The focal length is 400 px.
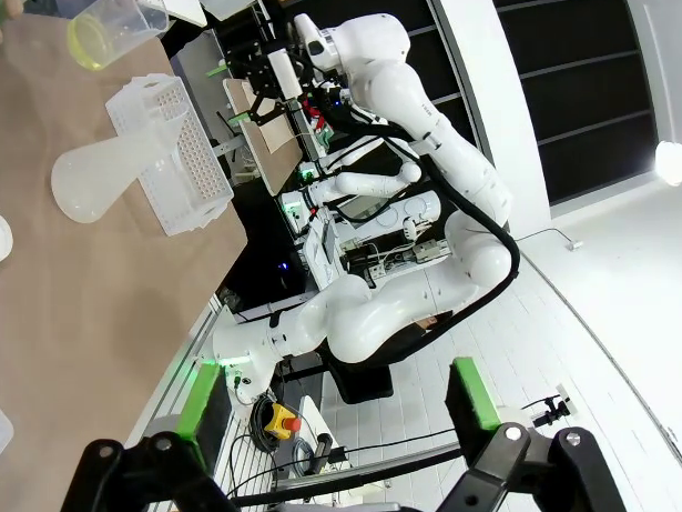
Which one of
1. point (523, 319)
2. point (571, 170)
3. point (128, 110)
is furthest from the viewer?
point (571, 170)

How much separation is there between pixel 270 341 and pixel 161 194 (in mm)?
430

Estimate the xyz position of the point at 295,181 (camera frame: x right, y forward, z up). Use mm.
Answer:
(-287, 2494, 469)

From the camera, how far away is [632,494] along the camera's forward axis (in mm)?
1545

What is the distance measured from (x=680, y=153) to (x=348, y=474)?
148.07 inches

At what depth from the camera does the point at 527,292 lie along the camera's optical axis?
372.7 cm

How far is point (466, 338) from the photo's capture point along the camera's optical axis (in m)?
3.534

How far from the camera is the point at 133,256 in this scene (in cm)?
55.2

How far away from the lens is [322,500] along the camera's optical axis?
40.18 inches

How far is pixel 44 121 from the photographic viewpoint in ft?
1.368

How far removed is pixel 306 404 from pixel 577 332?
2.722 meters

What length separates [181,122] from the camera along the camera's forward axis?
47.5 cm

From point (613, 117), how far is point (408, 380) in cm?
430.3

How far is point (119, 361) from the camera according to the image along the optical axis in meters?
0.449

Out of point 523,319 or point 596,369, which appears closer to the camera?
point 596,369

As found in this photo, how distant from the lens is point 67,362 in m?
0.363

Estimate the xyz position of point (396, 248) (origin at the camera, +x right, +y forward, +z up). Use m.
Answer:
(0.706, 5.077, 0.099)

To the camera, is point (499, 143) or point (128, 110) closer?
point (128, 110)

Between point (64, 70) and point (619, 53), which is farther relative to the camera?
point (619, 53)

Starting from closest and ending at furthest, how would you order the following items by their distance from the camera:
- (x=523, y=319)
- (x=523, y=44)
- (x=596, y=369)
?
(x=596, y=369) → (x=523, y=319) → (x=523, y=44)

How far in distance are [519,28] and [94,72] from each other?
4907mm

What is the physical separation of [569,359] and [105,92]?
3.301m

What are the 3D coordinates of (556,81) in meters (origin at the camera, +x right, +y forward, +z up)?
(2.670, 4.157, 2.167)
